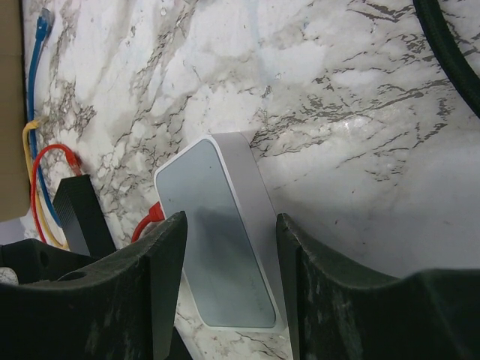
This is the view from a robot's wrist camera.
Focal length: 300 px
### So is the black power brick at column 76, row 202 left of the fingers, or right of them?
Left

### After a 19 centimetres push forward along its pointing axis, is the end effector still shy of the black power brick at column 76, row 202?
No

